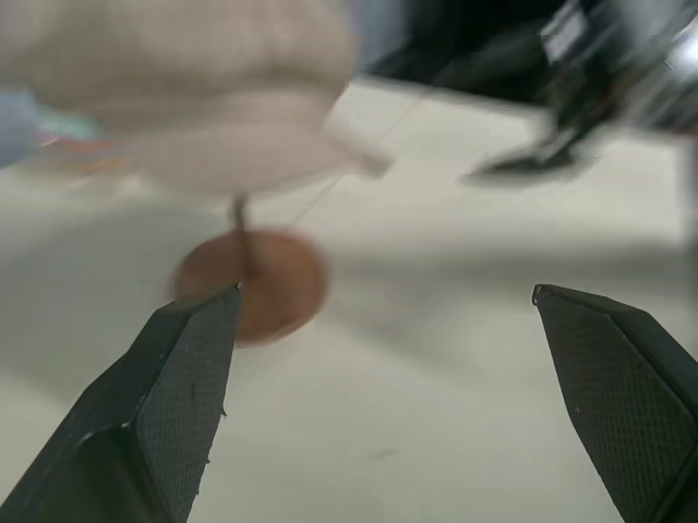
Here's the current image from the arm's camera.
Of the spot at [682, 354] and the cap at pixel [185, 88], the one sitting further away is the cap at pixel [185, 88].
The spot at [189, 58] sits 20.7 centimeters from the camera.
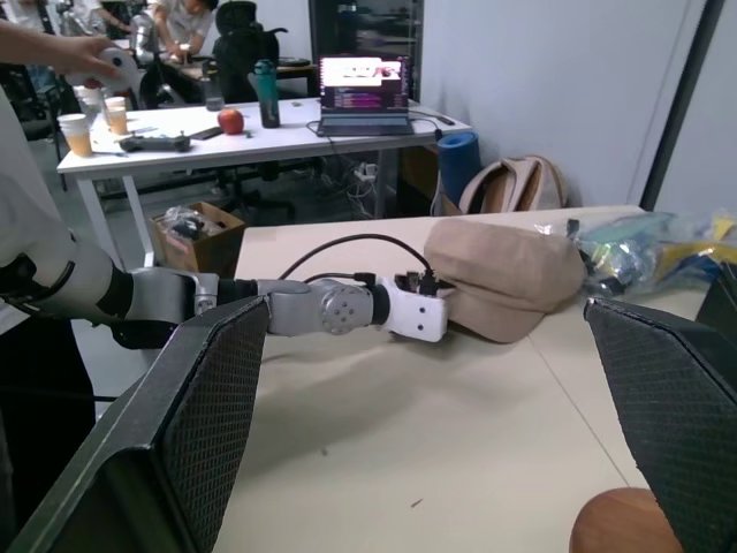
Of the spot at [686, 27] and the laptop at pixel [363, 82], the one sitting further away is the laptop at pixel [363, 82].
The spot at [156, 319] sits 38.9 centimeters from the camera.
